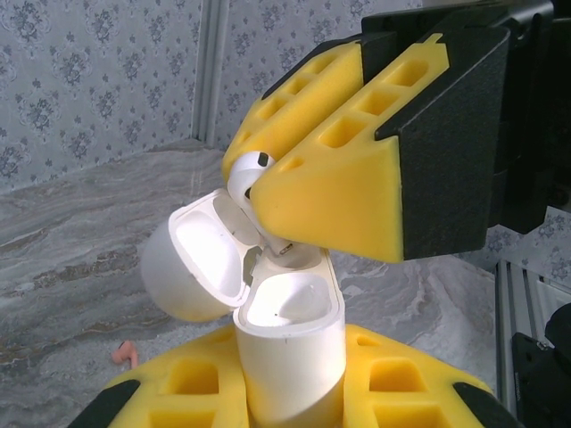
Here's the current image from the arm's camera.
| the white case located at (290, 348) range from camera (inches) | 2.3 |
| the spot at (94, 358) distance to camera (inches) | 13.3 |
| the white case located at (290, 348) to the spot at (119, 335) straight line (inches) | 14.5 |
